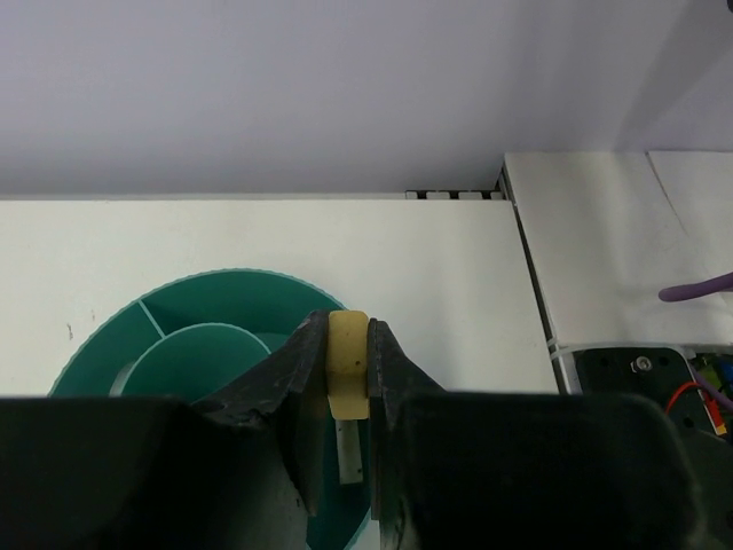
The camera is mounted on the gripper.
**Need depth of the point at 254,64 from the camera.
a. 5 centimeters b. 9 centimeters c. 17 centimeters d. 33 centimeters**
d

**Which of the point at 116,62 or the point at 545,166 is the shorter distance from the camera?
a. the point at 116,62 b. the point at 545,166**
a

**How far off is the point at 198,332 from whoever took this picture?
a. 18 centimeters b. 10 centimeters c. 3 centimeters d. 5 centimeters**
a

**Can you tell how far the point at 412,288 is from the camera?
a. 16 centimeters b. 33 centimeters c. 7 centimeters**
b

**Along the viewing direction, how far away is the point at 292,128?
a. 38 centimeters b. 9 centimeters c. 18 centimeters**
a

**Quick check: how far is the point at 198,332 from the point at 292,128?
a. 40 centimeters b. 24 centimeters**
b

